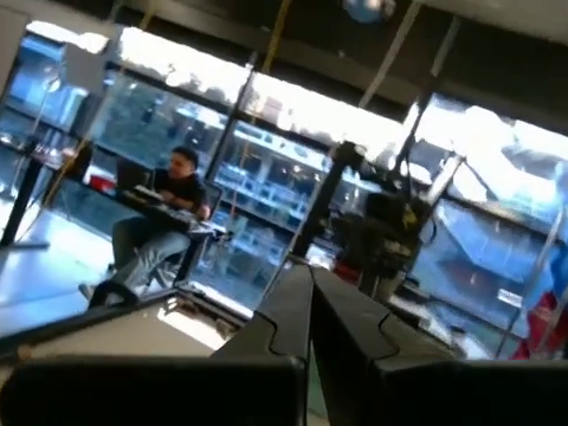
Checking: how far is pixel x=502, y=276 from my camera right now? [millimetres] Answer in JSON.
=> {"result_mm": 3123}
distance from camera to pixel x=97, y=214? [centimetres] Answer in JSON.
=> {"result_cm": 358.6}
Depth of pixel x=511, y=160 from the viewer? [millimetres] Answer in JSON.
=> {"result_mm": 3002}
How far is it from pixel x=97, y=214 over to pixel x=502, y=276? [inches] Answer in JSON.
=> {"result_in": 141.6}
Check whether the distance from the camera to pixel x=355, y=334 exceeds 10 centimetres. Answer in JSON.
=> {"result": false}
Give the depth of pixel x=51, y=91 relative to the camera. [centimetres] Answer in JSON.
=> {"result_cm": 343.9}
